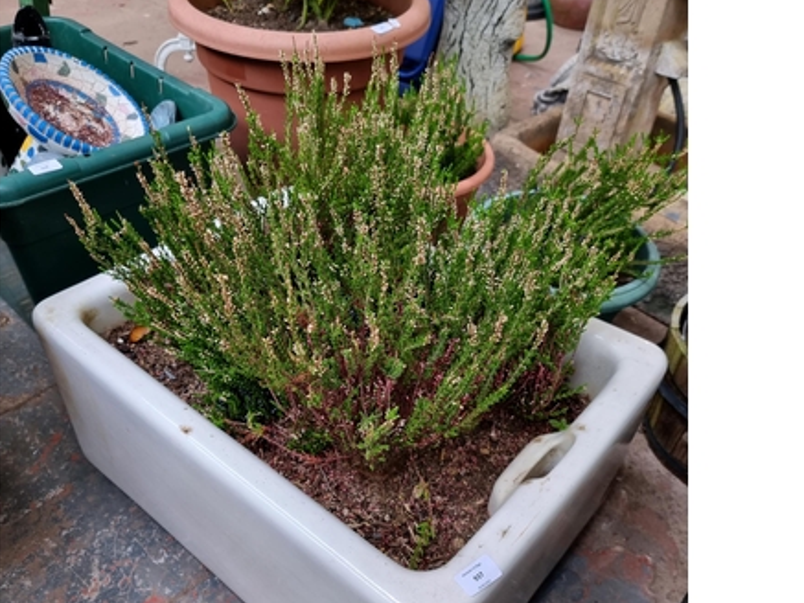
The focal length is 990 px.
The picture puts the terracotta plant pot at pixel (269,46) at a depth of 5.3 ft.
The spot at pixel (545,388) lies at roughly 3.8 ft from the camera.
The picture puts the decorative plate at pixel (67,102) at a depth of 5.5 ft.
The decorative plate at pixel (67,102) and the spot at pixel (668,13) are 3.5 ft apart.
How much farther the spot at pixel (668,13) is than the white glazed belfast sink at pixel (315,550) from the camera: 2.3 ft.
The green plastic crate has a depth from the camera of 4.6 ft.
The camera depth at the spot at pixel (512,438) is 3.9 ft.
